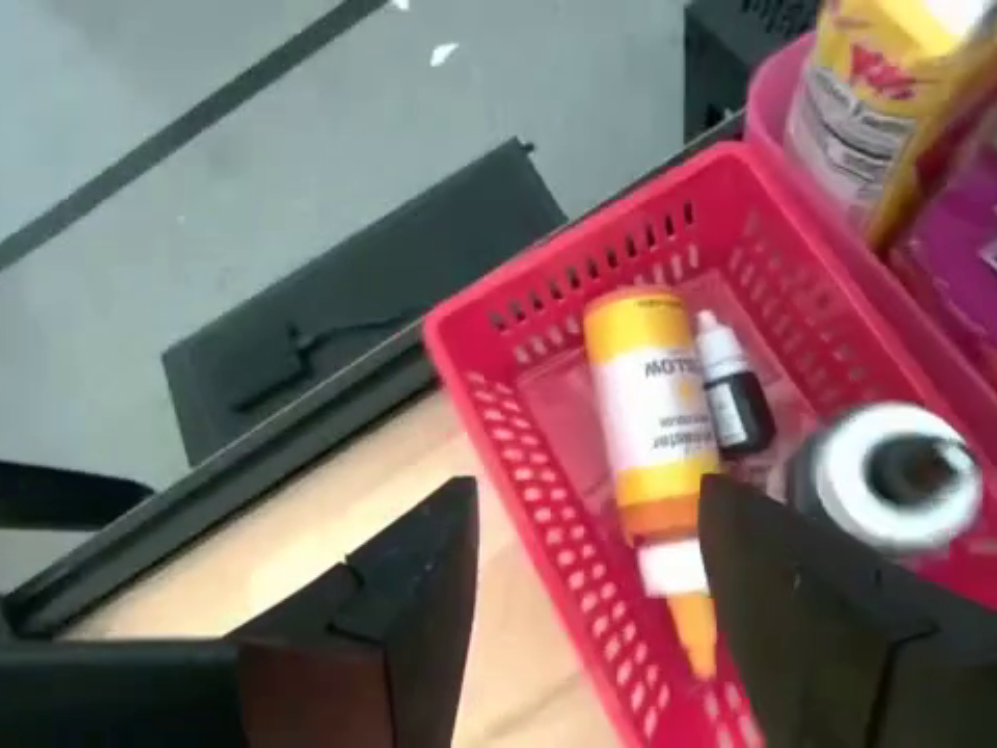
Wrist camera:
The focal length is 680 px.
If the camera pans left, does the yellow cap @ (690, 605) leave the frame earlier or later than whatever is at the centre right now? Format: JSON -> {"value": "earlier"}
If the photo were read like a map with north at the top, which of the orange yellow-capped bottle @ (638, 331) or the yellow cap @ (690, 605) would be further south? Format: JSON -> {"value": "the yellow cap"}
Sorting the image centre and the yellow cap @ (690, 605) by x ascending, which comes first, the centre or the object? Format: JSON -> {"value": "the centre"}
